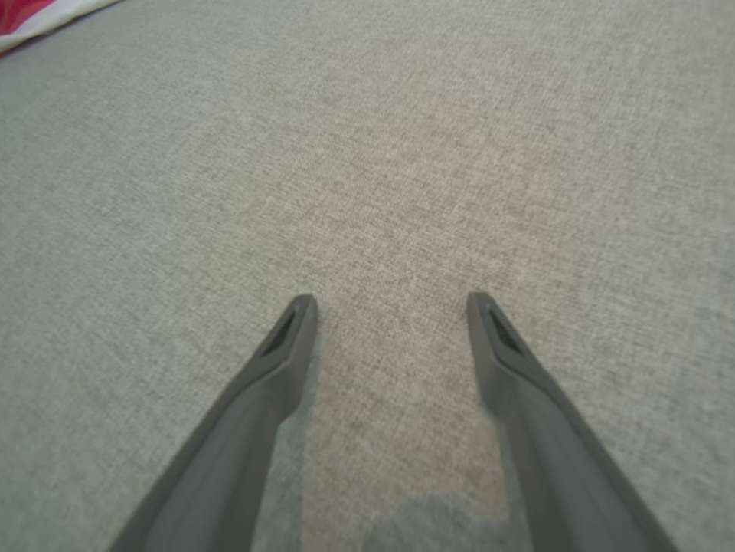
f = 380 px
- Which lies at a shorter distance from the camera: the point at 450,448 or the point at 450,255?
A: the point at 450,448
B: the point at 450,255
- A
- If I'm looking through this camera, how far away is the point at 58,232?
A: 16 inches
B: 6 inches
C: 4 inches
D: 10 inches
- B
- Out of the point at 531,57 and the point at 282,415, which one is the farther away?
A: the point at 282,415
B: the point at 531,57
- B
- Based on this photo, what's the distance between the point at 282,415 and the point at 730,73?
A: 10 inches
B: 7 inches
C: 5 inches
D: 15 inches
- B
